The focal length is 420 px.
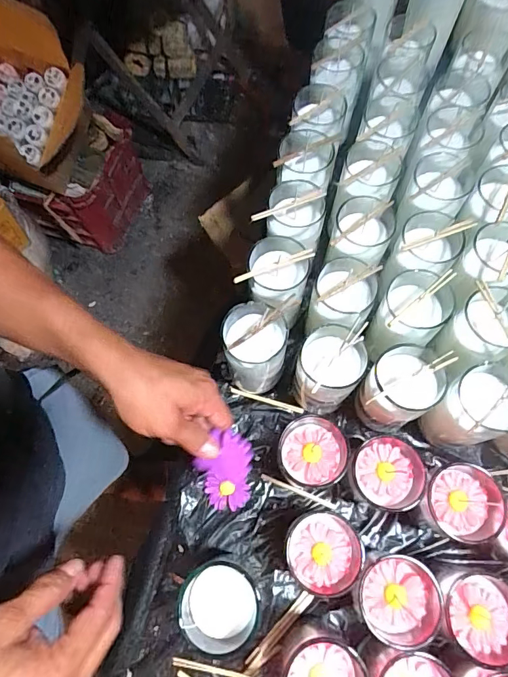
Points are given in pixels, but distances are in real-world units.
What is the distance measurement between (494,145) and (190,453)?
515mm

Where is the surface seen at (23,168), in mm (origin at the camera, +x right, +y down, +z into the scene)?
(-567, -417, 1033)

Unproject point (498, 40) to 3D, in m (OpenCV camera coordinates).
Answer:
(0.342, -0.417, 0.590)

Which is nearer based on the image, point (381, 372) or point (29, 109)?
point (381, 372)

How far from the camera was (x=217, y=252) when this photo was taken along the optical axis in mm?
1420

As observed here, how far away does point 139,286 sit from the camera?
138.6 centimetres

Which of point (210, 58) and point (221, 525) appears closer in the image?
point (221, 525)

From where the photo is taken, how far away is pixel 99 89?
158.0cm

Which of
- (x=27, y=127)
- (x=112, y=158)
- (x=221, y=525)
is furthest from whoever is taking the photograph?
(x=112, y=158)

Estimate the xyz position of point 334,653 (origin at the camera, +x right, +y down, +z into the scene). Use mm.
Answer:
(72, 280, 367)

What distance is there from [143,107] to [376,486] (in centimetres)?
151.4

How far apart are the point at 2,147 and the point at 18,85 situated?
0.798 feet

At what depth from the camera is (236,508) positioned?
18.41 inches

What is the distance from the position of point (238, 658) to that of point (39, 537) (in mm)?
236

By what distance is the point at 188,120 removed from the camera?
5.252 ft

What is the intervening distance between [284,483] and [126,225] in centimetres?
119.4

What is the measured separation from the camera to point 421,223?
19.38 inches

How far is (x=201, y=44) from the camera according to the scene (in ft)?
5.468

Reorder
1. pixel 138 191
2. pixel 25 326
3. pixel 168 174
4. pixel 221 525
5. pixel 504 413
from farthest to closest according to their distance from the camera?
pixel 168 174
pixel 138 191
pixel 221 525
pixel 504 413
pixel 25 326

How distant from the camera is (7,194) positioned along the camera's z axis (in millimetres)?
1212

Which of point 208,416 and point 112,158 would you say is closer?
point 208,416

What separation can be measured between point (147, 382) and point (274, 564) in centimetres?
26.3

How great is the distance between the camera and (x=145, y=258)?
142.3cm
